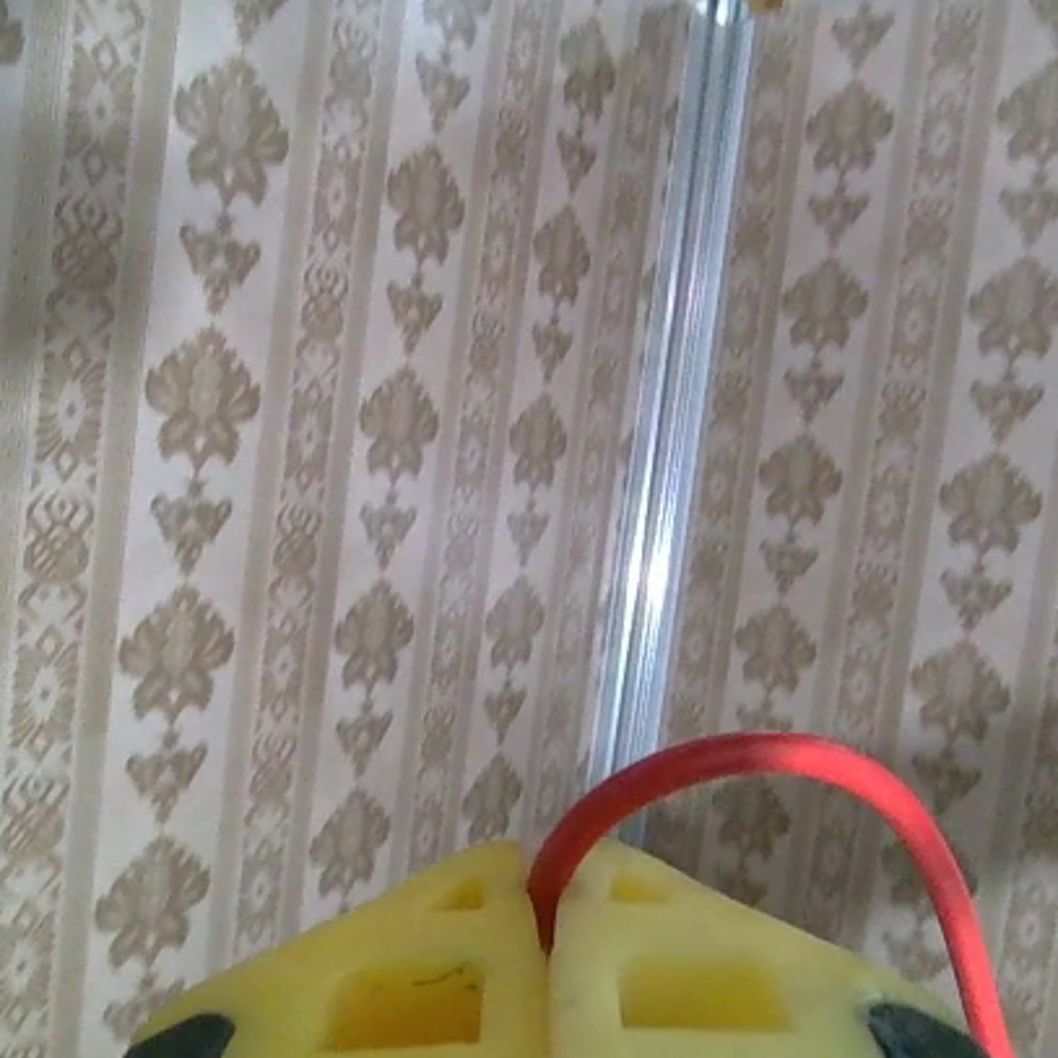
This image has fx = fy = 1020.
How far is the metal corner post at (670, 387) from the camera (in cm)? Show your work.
Real size: about 5.6 cm
Edges: (641, 384), (708, 393)
Apparent size = sqrt((708 - 641)^2 + (393 - 384)^2) = 68 px
Depth = focal length * real size / apparent size = 1020 * 5.6 / 68 = 84.0 cm
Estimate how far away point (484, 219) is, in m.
0.661
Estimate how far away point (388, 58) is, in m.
0.578
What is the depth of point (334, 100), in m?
0.553
